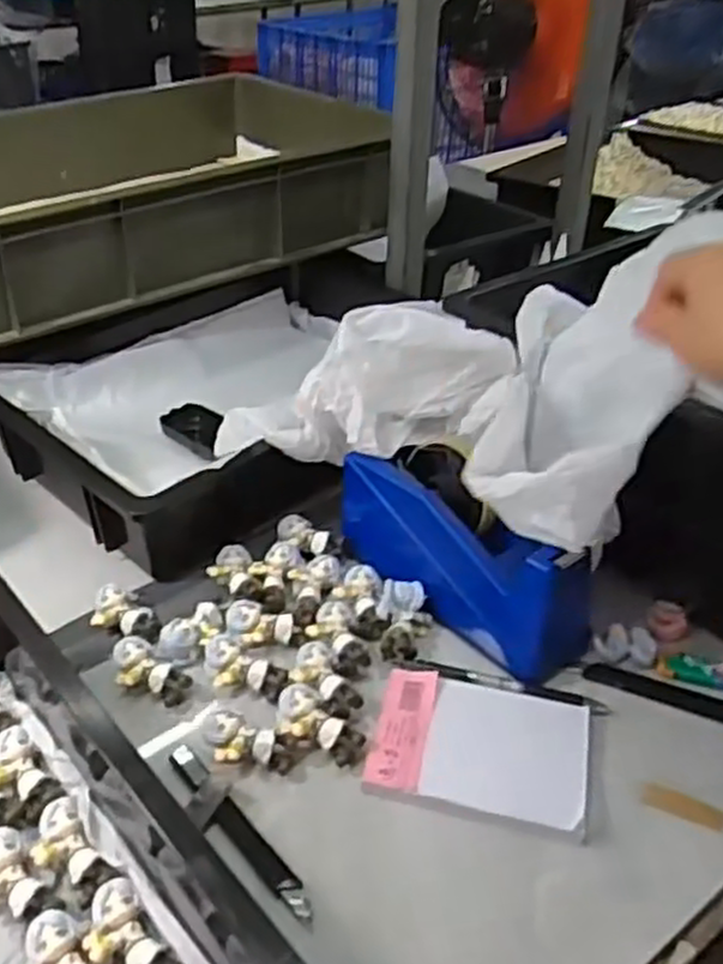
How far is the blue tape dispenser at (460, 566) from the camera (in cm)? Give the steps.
Opposite edges: (340, 515), (591, 638)
Real size across the line of sight ≈ 19.9 cm
Apparent size = √((591 - 340)² + (638 - 515)²) = 280 px
Focal length ≈ 850 px
Distance from the camera = focal length × real size / apparent size = 850 × 19.9 / 280 = 60.4 cm
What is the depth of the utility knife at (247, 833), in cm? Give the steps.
Opposite edges: (168, 758), (312, 910)
Real size across the line of sight ≈ 12.3 cm
Apparent size = √((312 - 168)² + (910 - 758)²) = 209 px
Distance from the camera = focal length × real size / apparent size = 850 × 12.3 / 209 = 50.0 cm
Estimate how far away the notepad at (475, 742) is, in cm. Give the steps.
Opposite edges: (376, 723), (589, 773)
Real size across the line of sight ≈ 13.7 cm
Apparent size = √((589 - 376)² + (773 - 723)²) = 219 px
Distance from the camera = focal length × real size / apparent size = 850 × 13.7 / 219 = 53.2 cm
